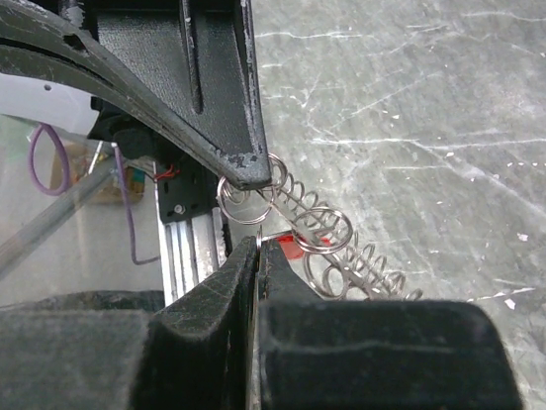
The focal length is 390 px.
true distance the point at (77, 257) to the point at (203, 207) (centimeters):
22
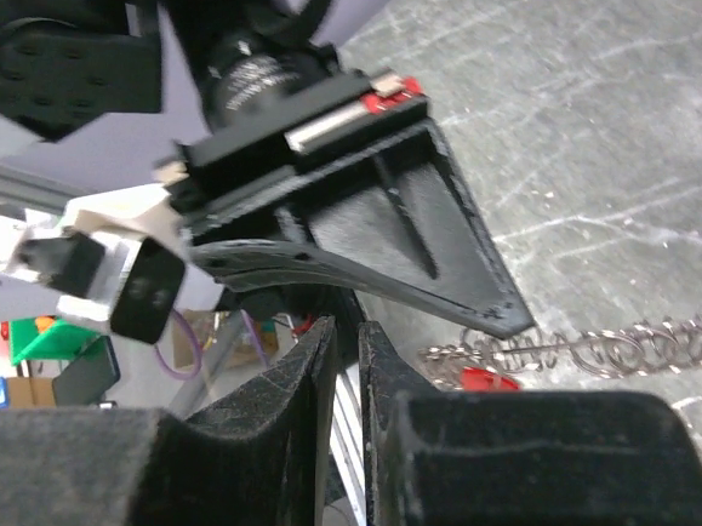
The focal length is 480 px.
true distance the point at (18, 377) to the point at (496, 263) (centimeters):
266
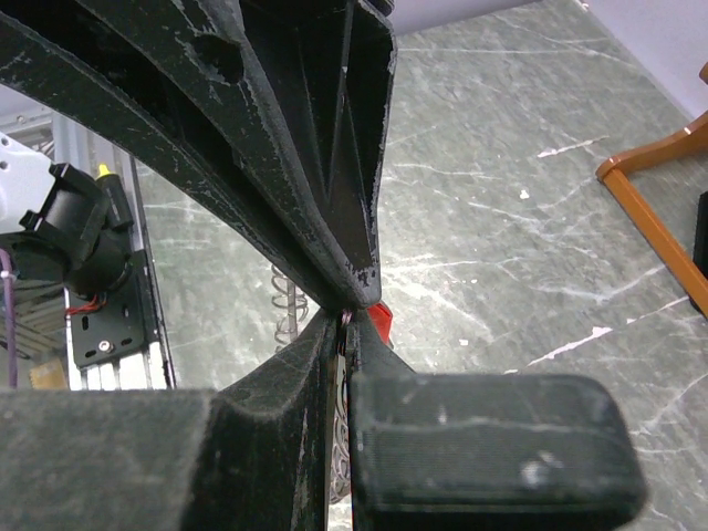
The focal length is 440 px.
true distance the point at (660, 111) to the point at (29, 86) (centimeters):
71
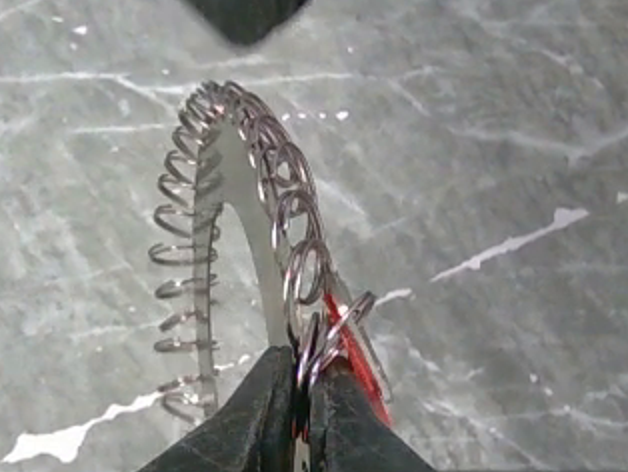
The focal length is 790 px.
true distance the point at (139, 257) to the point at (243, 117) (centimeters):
24
